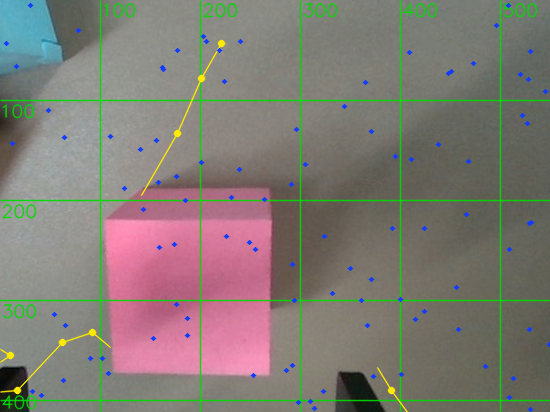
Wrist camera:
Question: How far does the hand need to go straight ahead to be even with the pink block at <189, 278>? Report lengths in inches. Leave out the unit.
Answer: 1.0

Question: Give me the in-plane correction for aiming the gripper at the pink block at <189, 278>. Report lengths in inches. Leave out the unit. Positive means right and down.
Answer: 0.0, -1.3

